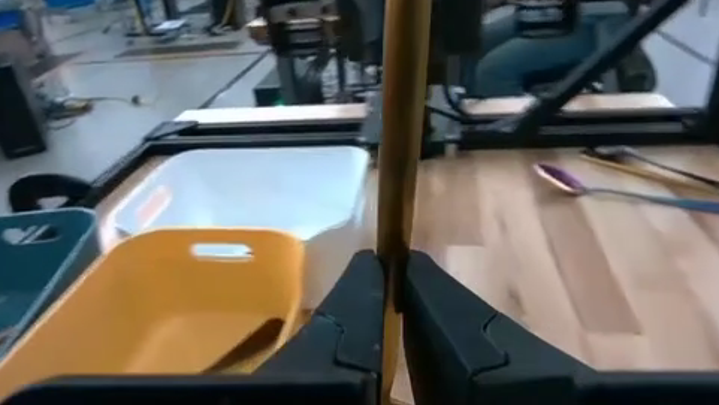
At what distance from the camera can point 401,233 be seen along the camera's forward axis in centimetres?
9.8

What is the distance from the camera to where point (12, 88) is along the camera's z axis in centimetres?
290.9

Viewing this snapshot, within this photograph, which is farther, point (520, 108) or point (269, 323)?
point (520, 108)

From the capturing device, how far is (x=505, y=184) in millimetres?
532

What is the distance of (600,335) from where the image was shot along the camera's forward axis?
343 mm

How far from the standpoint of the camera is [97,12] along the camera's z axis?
5.16 m

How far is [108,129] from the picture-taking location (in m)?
3.26

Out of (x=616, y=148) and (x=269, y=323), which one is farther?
(x=616, y=148)

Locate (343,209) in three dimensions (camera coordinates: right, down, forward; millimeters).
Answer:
(-14, 6, 399)

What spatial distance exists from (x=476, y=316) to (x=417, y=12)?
0.05 m

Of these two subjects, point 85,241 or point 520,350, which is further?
point 85,241

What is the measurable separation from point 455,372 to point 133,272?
34.5cm

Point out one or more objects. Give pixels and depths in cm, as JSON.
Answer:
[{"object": "gold spoon", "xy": [404, 67], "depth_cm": 8.6}]

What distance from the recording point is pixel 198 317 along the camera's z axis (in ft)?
1.25

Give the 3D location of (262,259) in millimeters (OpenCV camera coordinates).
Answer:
(-71, 41, 353)

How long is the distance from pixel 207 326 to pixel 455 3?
0.941ft

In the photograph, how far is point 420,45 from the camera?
0.282ft

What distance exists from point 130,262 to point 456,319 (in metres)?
0.34
